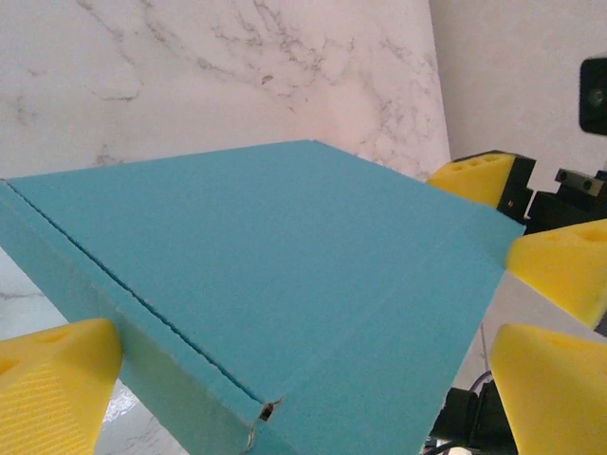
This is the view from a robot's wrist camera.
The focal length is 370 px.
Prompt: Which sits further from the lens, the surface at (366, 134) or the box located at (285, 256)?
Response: the surface at (366, 134)

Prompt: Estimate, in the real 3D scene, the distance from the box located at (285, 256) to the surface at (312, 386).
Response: about 1.8 in

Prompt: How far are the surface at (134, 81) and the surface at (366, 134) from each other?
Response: about 10.1 in

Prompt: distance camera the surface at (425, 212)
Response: about 6.9 in

